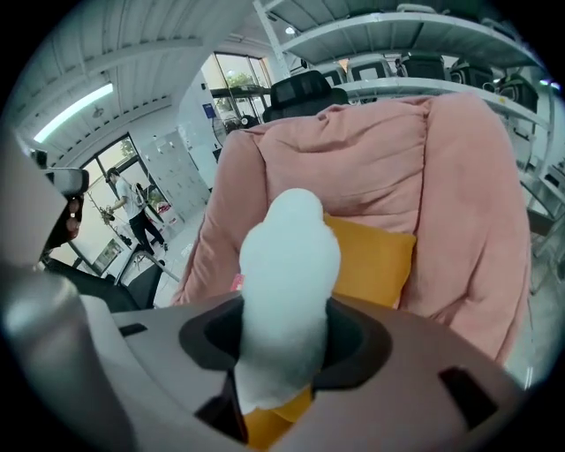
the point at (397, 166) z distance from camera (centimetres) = 18.0
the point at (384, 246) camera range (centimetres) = 17.8
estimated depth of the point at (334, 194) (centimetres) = 26.2
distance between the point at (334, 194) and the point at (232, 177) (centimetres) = 26.6
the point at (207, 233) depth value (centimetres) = 32.9
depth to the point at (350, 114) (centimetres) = 19.7
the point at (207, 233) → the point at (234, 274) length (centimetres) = 13.2
